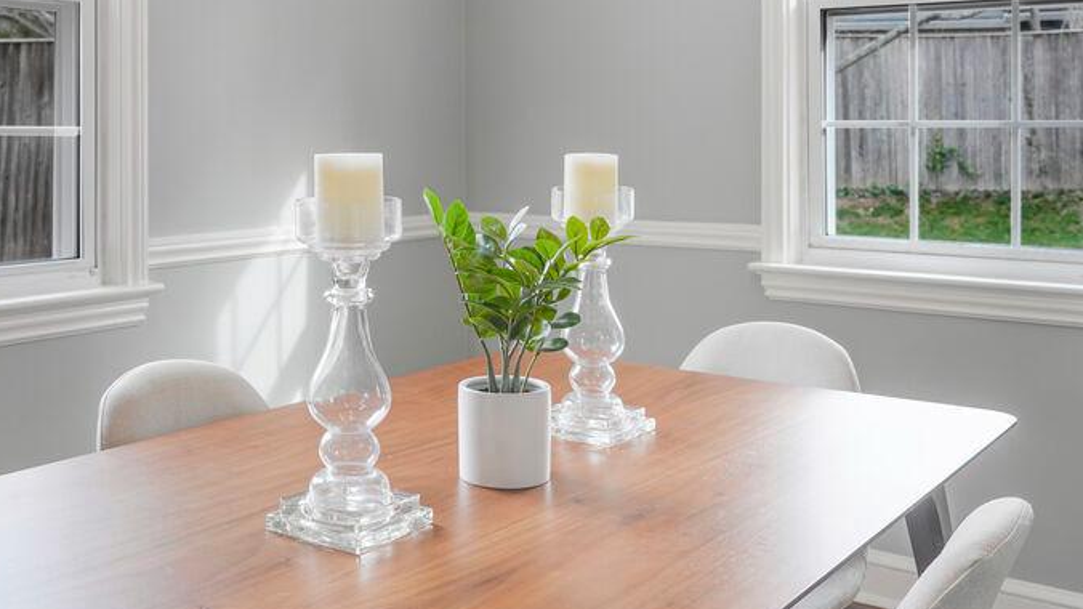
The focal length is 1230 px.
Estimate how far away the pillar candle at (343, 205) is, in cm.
129.1
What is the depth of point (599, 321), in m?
1.641
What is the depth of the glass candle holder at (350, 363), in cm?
129.1
